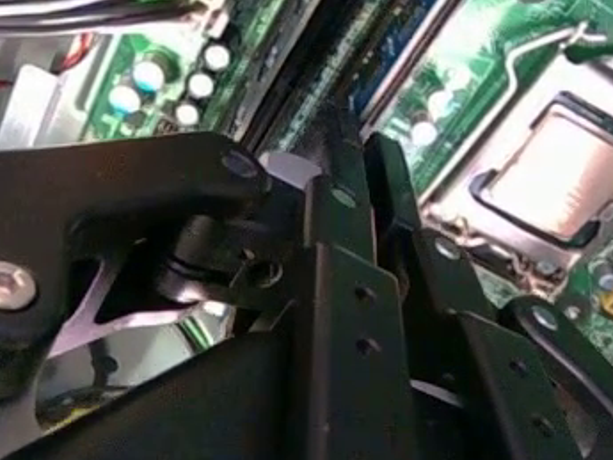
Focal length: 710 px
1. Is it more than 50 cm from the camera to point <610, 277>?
No
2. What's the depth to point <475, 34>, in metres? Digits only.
0.171
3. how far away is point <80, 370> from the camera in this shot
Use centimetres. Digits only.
26.4
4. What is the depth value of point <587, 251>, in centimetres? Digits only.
20.1
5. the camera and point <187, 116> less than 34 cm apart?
Yes
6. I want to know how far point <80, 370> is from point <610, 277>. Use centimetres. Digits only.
18.6
